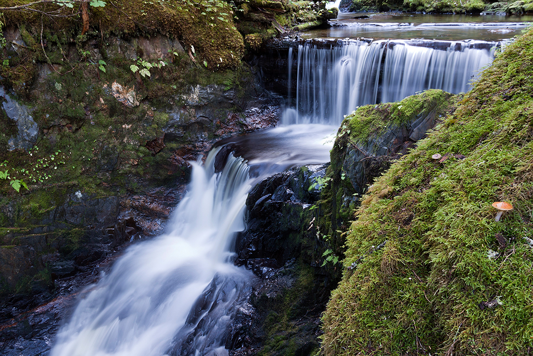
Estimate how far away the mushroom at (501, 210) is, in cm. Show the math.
Edges: (492, 206), (512, 206)
True size ≈ 9.6 cm
Size in pixels = 512 - 492 = 20 px
Focal length ≈ 310 px
Depth = focal length · true size / size in pixels = 310 · 9.6 / 20 = 148.8 cm
